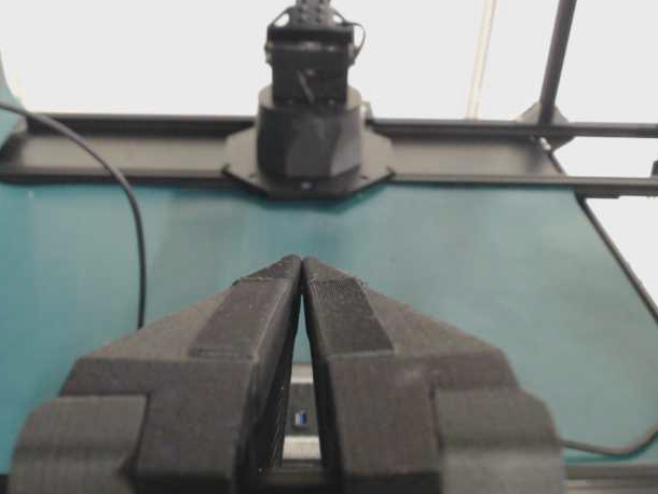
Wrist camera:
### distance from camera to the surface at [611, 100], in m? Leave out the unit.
1.138

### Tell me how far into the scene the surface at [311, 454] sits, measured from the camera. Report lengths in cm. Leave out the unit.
39.0

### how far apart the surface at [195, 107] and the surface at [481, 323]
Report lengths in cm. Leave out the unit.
81.2

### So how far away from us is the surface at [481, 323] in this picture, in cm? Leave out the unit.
58.0

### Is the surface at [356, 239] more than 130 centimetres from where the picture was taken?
no

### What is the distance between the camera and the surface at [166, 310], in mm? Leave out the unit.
582

